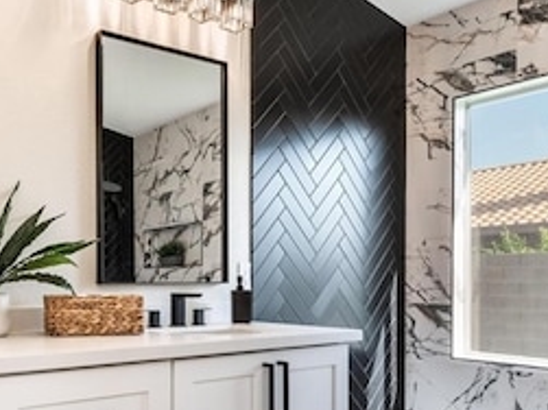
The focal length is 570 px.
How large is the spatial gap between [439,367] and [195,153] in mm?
1812

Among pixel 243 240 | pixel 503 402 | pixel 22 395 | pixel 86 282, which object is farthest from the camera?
pixel 503 402

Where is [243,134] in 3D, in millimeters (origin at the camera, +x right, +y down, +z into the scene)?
(-160, -299, 2610)

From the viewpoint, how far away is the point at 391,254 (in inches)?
133

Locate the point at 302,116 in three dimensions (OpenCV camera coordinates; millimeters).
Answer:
(90, -400, 2917)

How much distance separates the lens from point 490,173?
3356 millimetres

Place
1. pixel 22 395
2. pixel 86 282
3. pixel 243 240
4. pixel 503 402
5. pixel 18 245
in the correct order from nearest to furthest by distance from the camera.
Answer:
1. pixel 22 395
2. pixel 18 245
3. pixel 86 282
4. pixel 243 240
5. pixel 503 402

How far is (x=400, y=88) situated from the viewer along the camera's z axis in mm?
3563

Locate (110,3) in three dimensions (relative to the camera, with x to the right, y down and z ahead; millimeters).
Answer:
(-625, -754, 2165)

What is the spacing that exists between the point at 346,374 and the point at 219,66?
1336mm

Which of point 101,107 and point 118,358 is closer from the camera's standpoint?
point 118,358

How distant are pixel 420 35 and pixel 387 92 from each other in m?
0.37

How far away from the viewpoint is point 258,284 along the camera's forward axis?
8.54ft

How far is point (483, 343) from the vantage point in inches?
129

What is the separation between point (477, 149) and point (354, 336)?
5.22 ft

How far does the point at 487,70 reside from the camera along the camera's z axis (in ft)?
10.9

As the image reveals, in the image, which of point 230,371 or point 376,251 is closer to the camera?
point 230,371

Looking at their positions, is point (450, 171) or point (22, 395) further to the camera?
point (450, 171)

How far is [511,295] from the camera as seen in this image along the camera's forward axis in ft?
10.6

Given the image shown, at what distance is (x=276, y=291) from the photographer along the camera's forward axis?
2.68 m

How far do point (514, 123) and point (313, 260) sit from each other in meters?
1.21

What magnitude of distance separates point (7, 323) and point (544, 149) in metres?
2.66

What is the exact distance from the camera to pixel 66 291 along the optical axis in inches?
72.8
